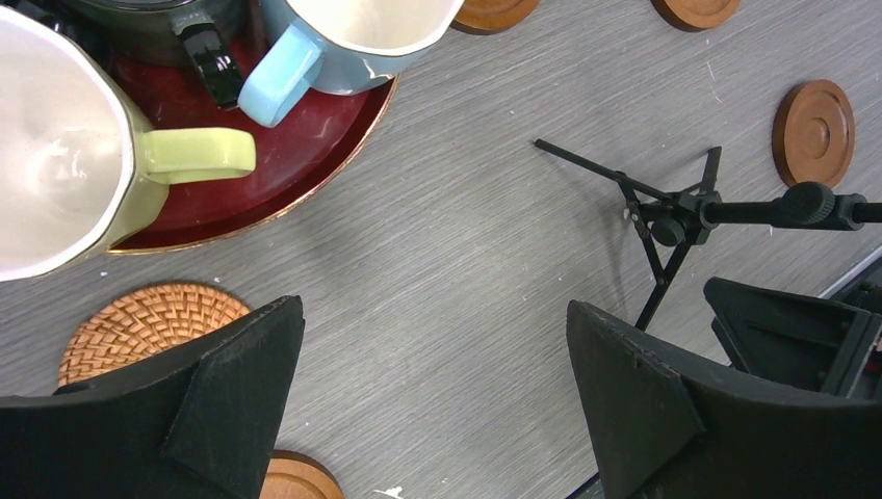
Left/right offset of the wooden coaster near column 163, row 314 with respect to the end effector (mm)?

left: 153

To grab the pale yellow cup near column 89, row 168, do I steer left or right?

left

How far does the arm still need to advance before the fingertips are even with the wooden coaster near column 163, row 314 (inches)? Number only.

2.1

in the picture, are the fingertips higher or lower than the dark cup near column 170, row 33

lower

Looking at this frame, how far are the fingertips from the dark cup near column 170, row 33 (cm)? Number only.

15.8

